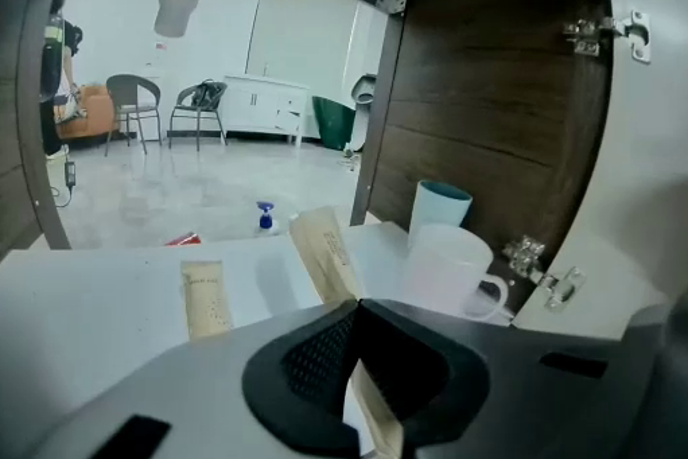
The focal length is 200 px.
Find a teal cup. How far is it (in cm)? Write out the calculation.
Pixel: (439, 207)
Edges: (413, 210), (463, 219)
Apparent span = √((463 - 413)² + (219 - 210)²) = 51 px
Real span ≈ 7.2 cm
Depth = focal length · real span / apparent span = 200 · 7.2 / 51 = 28.2 cm
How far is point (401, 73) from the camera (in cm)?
39.1
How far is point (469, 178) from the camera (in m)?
0.29
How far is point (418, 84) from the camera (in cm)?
35.7
